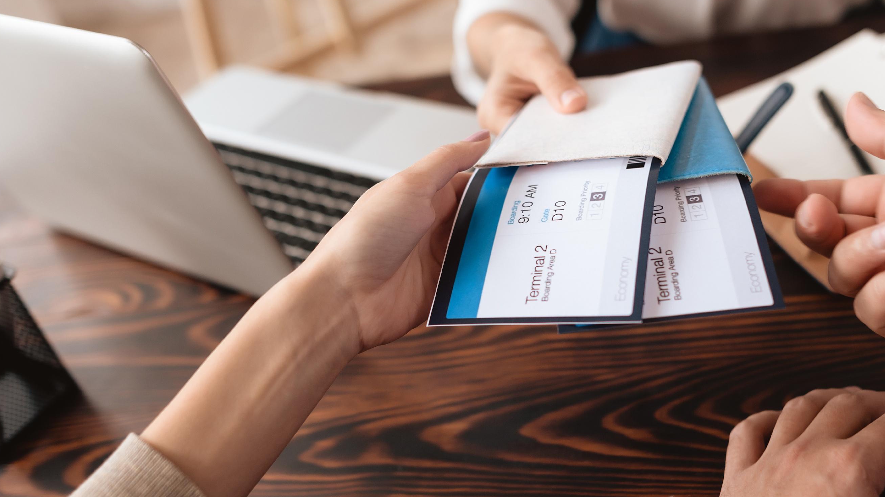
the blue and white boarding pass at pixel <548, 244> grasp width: 0.074 m
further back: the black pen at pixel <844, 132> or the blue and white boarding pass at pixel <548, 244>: the black pen
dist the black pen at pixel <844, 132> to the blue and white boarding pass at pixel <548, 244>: 0.234 m
